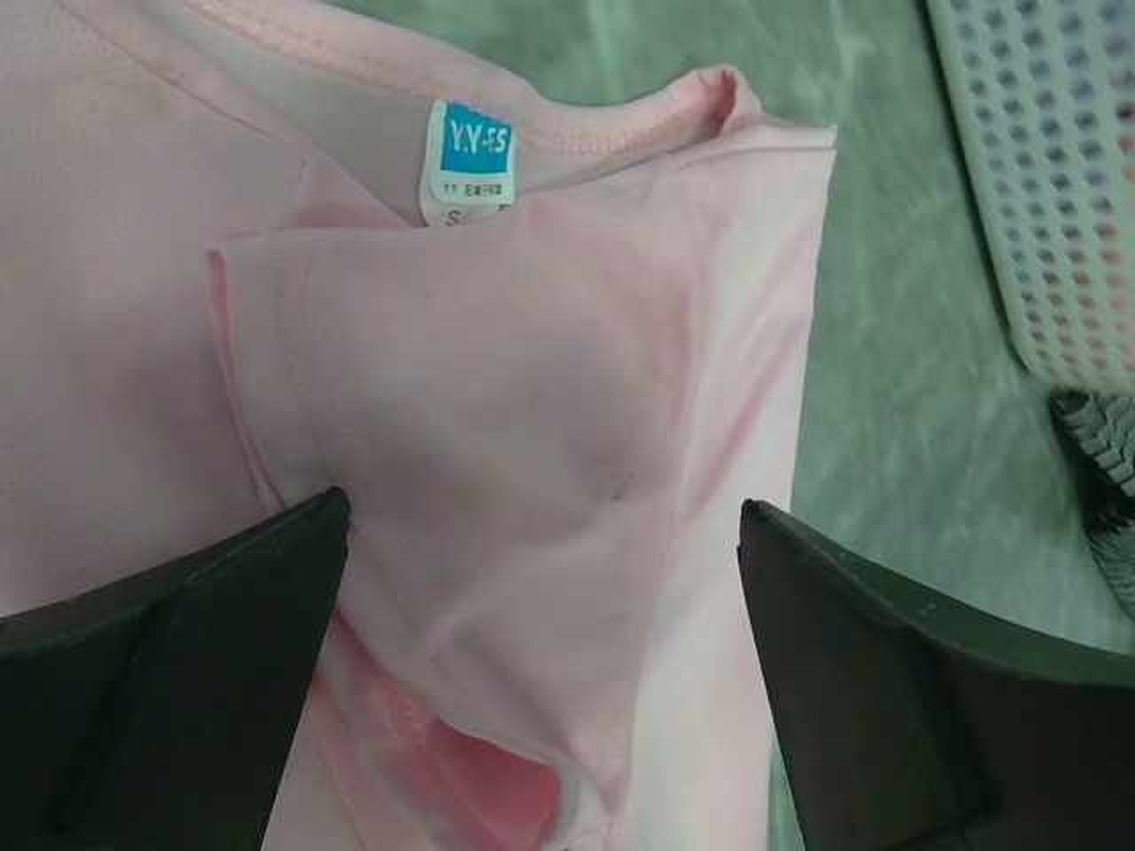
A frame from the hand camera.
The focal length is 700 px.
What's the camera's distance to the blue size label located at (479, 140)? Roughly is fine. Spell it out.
seven inches
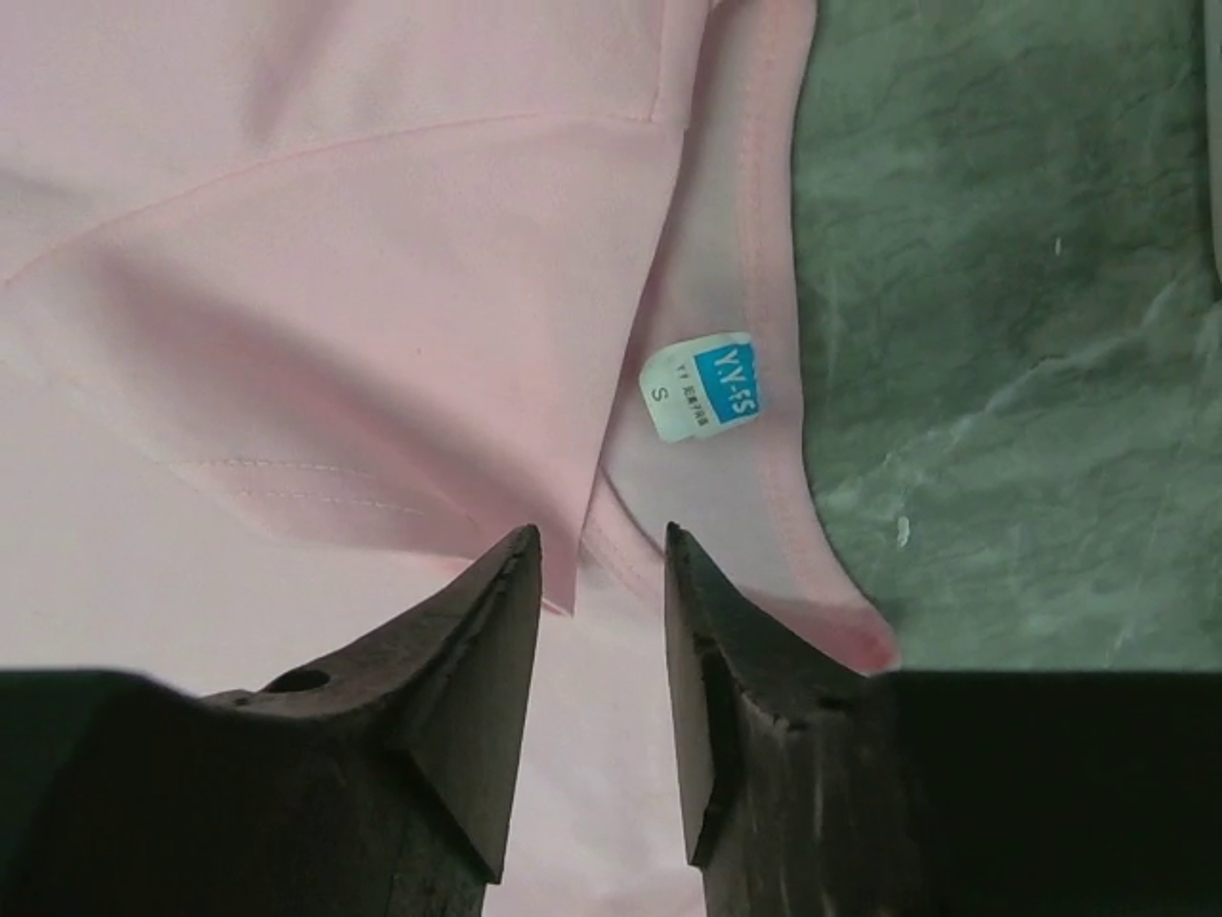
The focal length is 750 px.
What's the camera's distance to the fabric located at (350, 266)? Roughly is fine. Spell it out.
seven inches
